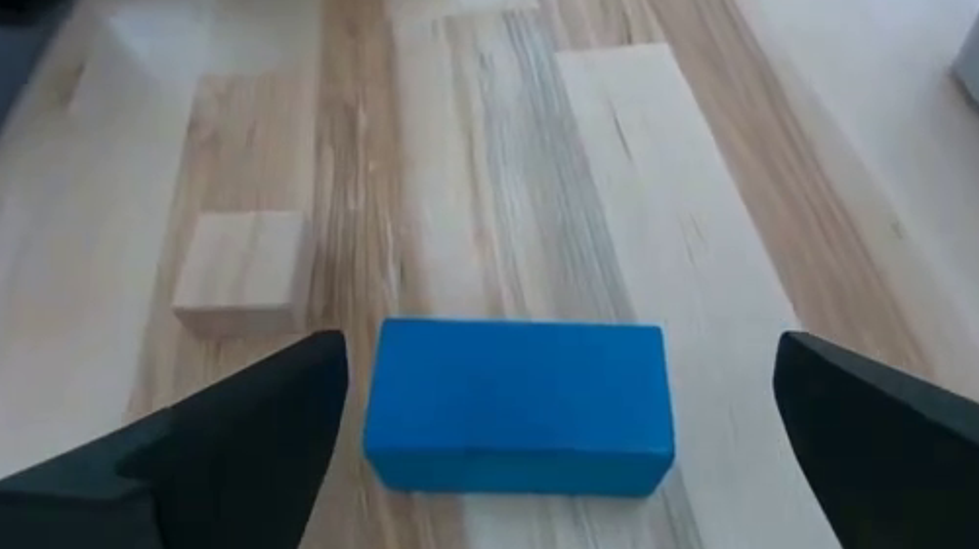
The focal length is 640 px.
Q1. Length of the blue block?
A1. 2.3 inches

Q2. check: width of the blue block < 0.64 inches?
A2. no

